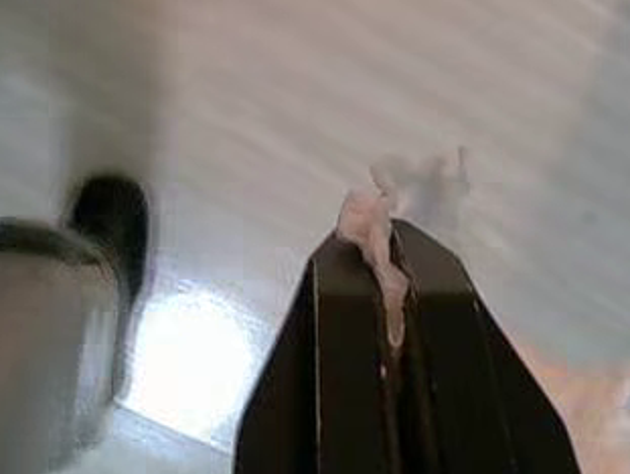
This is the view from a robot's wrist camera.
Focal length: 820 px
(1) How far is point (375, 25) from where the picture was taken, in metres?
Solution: Roughly 0.607 m.
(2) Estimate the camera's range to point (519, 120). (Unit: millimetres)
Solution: Its depth is about 635 mm.
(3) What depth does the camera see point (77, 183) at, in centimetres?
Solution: The depth is 61.1 cm.
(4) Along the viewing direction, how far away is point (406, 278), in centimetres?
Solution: That's 8.9 cm.
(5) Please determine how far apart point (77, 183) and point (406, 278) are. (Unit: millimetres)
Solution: Roughly 557 mm.
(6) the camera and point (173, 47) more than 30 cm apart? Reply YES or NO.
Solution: YES
